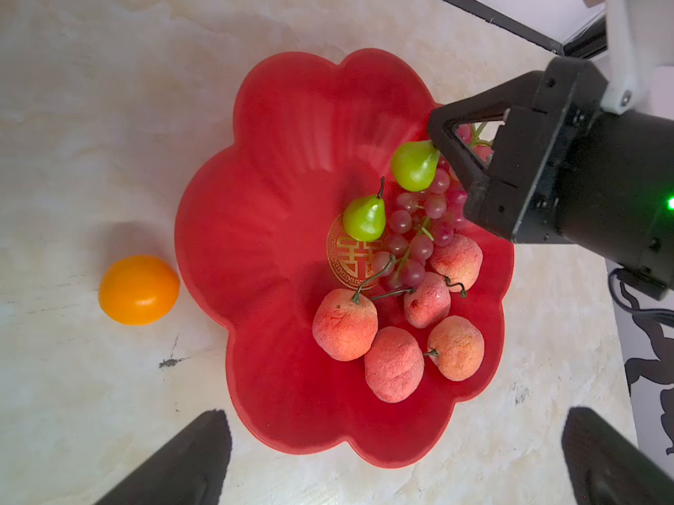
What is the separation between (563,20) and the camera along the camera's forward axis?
47.7cm

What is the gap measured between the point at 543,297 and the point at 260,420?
1.155 feet

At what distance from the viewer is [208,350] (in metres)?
0.22

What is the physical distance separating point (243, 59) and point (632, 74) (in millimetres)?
227

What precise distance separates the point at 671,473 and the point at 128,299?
761 millimetres

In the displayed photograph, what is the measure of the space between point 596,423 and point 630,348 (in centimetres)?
63.2

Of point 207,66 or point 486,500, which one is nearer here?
point 207,66

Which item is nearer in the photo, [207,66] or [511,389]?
[207,66]

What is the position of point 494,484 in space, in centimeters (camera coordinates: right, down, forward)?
(14.9, 20.2, 32.3)

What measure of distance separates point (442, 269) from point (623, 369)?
16.78 inches

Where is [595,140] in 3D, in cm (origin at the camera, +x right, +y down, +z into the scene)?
(10.0, -4.1, 12.1)

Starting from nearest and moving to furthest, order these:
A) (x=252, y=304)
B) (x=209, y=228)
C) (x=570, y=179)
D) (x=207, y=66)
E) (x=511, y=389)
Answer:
(x=570, y=179), (x=209, y=228), (x=252, y=304), (x=207, y=66), (x=511, y=389)

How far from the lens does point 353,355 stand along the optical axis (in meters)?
0.23

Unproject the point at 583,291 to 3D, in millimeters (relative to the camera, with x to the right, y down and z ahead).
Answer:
(339, 50, 441)

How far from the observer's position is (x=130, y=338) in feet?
0.68

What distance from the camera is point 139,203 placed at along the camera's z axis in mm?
213

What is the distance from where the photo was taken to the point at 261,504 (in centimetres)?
22.9

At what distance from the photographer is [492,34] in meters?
0.40

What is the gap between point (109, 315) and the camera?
0.20 meters

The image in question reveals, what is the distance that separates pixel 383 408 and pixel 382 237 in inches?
4.62

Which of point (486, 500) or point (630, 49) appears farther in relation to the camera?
point (486, 500)

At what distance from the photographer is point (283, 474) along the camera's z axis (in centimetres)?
23.6

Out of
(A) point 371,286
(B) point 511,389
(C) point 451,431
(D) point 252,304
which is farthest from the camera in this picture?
(B) point 511,389
